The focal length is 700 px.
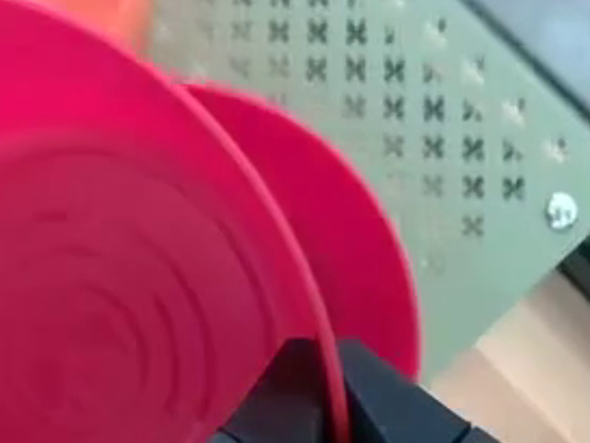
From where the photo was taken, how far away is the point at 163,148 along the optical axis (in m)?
0.124

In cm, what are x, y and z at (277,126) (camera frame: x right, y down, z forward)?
(-0.4, -2.1, 15.6)

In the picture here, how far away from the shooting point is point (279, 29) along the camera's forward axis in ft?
0.703

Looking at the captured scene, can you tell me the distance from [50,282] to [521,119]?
0.462ft

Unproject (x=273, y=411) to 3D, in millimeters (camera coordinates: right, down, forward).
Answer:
(-2, 21, 78)

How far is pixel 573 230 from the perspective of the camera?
203 millimetres

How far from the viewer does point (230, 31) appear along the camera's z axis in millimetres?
215

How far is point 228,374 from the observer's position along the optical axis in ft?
0.437

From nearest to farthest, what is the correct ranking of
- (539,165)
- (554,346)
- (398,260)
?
(398,260), (539,165), (554,346)

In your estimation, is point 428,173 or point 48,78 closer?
point 48,78

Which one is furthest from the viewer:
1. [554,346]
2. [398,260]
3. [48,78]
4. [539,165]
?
[554,346]

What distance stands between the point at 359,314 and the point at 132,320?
1.96 inches

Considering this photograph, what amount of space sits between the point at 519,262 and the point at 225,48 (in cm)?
10.7

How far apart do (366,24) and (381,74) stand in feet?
0.052

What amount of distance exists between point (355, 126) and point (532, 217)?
0.187ft

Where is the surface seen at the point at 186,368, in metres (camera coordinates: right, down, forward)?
(-0.021, 0.029, 0.135)

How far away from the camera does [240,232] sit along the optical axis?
12.6 centimetres

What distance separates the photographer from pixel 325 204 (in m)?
0.157

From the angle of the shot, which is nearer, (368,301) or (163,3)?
(368,301)

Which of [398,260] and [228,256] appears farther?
[398,260]

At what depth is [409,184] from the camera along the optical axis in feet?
0.676

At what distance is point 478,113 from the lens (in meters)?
0.209
